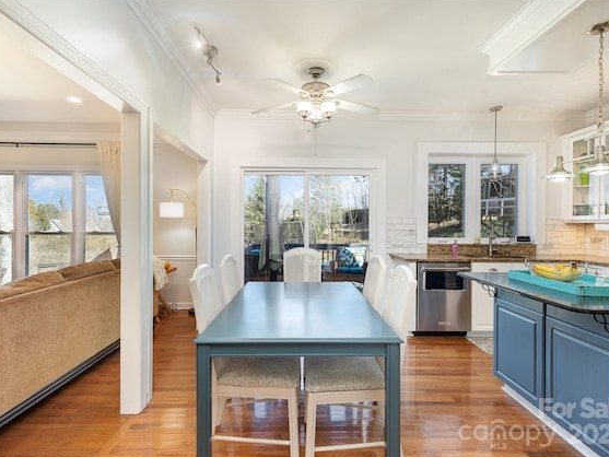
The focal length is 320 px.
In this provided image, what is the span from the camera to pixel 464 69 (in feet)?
9.36

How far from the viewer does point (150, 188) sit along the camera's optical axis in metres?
2.23

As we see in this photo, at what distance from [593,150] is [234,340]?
4297 millimetres

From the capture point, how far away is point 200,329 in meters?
1.58

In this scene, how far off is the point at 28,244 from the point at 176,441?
13.9 ft

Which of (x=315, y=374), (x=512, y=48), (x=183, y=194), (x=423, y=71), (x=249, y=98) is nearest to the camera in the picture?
(x=315, y=374)

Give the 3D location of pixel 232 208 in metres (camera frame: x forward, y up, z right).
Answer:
(3.94, 0.25, -0.91)

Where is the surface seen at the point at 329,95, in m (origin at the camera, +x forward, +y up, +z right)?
(2.34, 0.99, 0.18)

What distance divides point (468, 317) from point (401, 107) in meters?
2.54

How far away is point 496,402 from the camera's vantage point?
2.23 meters

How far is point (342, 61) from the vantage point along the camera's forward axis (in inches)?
106

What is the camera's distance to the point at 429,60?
271 cm

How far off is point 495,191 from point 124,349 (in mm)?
4335

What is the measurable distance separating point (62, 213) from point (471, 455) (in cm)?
537

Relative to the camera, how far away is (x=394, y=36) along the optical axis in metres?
2.36

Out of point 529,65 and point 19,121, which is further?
point 19,121

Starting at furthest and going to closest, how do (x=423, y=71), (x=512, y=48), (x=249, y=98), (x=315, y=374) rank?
(x=249, y=98)
(x=423, y=71)
(x=512, y=48)
(x=315, y=374)

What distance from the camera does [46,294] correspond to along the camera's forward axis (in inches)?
82.9

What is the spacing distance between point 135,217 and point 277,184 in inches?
86.0

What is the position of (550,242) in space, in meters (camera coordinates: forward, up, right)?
(3.93, -0.17, 3.05)

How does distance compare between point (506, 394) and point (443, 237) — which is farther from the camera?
point (443, 237)

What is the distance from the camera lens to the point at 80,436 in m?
1.85
